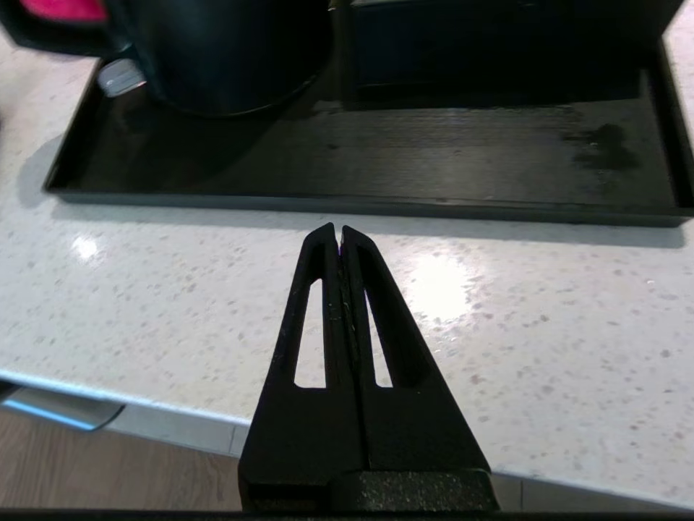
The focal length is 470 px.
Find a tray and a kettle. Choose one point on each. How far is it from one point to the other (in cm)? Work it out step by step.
Tray: at (568, 154), depth ≈ 25.5 cm
Kettle: at (228, 55), depth ≈ 26.3 cm
Difference across the image ≈ 19.7 cm
Depth difference = 26.3 - 25.5 = 0.8 cm
Total distance = √(difference across the image² + depth difference²) = √(19.7² + 0.8²) = 19.7 cm
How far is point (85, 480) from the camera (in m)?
1.117
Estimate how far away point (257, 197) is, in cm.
26.3
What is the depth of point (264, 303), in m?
0.254
